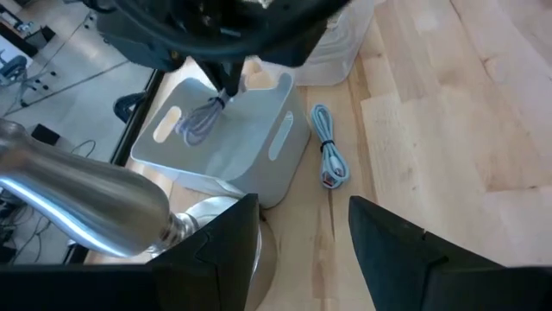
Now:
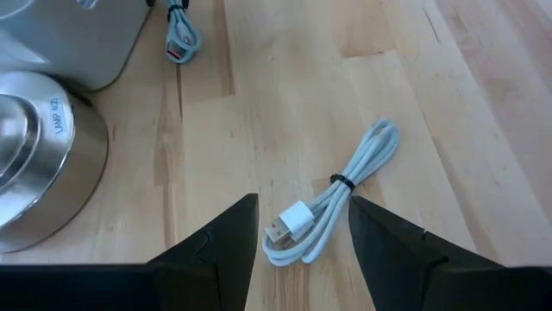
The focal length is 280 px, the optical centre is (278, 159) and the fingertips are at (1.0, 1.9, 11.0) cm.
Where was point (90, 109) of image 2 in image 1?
[265, 224]
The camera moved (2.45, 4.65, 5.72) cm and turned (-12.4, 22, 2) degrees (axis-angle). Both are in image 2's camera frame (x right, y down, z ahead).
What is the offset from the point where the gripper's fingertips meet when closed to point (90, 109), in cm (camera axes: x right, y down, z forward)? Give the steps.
Same point in image 1: (265, 224)
Lens distortion: small
Without the rotation = (265, 224) rotated by (12.4, -22, -2) degrees = (153, 167)
Parallax in x = 153 - 90 = 63 px
Pixels from centre = 153 - 278 = -125 px
Depth = (focal length * move right - pixels from centre * move ahead) / parallax = (280 * 2.45 - (-125) * 5.72) / 63 = (686 - (-715)) / 63 = 1401 / 63 = 22.2 cm
Right of the camera: about -15.1 cm
Down from the camera: about -4.0 cm
Offset = (right, down, depth) - fingertips = (-15.1, -4.0, 22.2) - (1.0, 1.9, 11.0) = (-16.1, -5.9, 11.2) cm
Between the fingers? no
